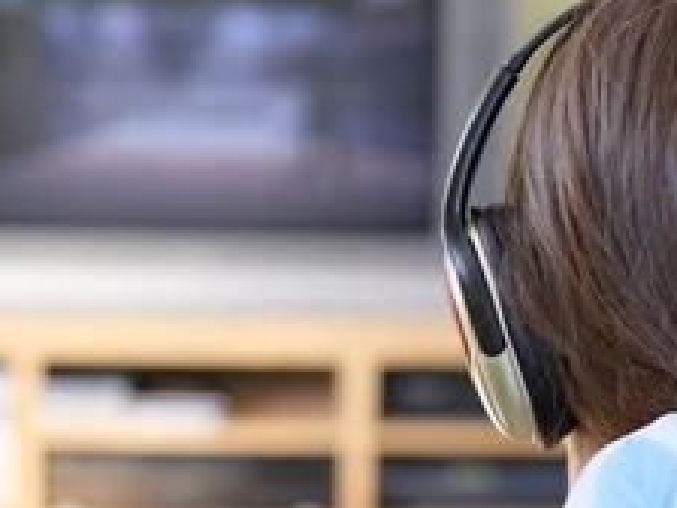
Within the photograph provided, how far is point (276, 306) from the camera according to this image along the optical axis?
3597 mm

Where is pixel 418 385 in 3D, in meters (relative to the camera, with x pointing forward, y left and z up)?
(3.59, -0.13, -0.22)

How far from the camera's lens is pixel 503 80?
1.02 meters

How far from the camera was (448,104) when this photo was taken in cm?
360

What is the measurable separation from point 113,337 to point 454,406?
586 millimetres

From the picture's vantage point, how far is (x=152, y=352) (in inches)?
137

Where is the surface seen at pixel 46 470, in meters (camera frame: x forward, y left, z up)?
(3.51, 0.49, -0.36)

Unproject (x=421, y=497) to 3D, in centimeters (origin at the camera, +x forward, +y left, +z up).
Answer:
(358, -14, -41)

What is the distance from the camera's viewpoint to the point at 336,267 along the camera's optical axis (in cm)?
362

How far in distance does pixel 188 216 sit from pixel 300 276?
0.71 feet

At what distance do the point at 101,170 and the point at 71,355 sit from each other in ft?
1.09

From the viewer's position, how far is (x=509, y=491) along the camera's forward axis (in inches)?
141

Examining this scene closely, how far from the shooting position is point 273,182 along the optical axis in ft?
11.9

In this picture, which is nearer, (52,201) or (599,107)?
(599,107)

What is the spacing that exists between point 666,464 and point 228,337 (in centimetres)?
269

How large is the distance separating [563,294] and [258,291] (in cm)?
271

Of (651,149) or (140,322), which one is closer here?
(651,149)

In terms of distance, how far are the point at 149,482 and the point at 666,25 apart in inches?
108

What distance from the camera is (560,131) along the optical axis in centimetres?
89

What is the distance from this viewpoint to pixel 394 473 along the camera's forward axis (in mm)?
3595

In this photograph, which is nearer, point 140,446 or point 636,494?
point 636,494
